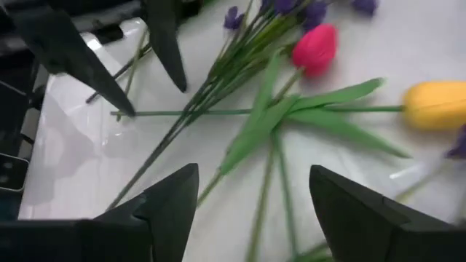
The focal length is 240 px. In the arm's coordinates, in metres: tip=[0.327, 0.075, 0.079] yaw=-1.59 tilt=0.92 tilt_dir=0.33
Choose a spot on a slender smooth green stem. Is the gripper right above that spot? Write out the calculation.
Slender smooth green stem: at (256, 225)
Spot straight below the gripper: (294, 205)
Offset right in the picture ≈ -0.030 m
Offset up in the picture ≈ -0.015 m
Picture right, in the arm's axes = (cos(yaw), sin(yaw)) = (cos(-1.59), sin(-1.59)) = (-0.019, -1.000)
Picture up, in the arm's axes = (-sin(yaw), cos(yaw)) = (1.000, -0.019)
Move = offset right × picture right + offset up × picture up = -0.030 × (-0.019, -1.000) + (-0.015) × (1.000, -0.019) = (-0.014, 0.030) m
Target = tip + move = (0.327, 0.075) + (-0.014, 0.030) = (0.313, 0.105) m
Distance to move = √((-0.014)² + 0.030²) = 0.033 m
Lined up (within 0.02 m)? 0.033 ≥ 0.02, so no
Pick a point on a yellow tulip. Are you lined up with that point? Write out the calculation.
Yellow tulip: at (434, 99)
Spot straight below the gripper: (294, 205)
Offset right in the picture ≈ 0.103 m
Offset up in the picture ≈ 0.057 m
Picture right, in the arm's axes = (cos(yaw), sin(yaw)) = (cos(-1.59), sin(-1.59)) = (-0.019, -1.000)
Picture up, in the arm's axes = (-sin(yaw), cos(yaw)) = (1.000, -0.019)
Move = offset right × picture right + offset up × picture up = 0.103 × (-0.019, -1.000) + 0.057 × (1.000, -0.019) = (0.055, -0.104) m
Target = tip + move = (0.327, 0.075) + (0.055, -0.104) = (0.382, -0.029) m
Distance to move = √(0.055² + (-0.104)²) = 0.118 m
Lined up (within 0.02 m)? 0.118 ≥ 0.02, so no
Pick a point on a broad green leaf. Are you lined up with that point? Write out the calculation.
Broad green leaf: at (353, 92)
Spot straight below the gripper: (294, 205)
Offset right in the picture ≈ 0.059 m
Offset up in the picture ≈ 0.085 m
Picture right, in the arm's axes = (cos(yaw), sin(yaw)) = (cos(-1.59), sin(-1.59)) = (-0.019, -1.000)
Picture up, in the arm's axes = (-sin(yaw), cos(yaw)) = (1.000, -0.019)
Move = offset right × picture right + offset up × picture up = 0.059 × (-0.019, -1.000) + 0.085 × (1.000, -0.019) = (0.084, -0.061) m
Target = tip + move = (0.327, 0.075) + (0.084, -0.061) = (0.411, 0.014) m
Distance to move = √(0.084² + (-0.061)²) = 0.104 m
Lined up (within 0.02 m)? 0.104 ≥ 0.02, so no
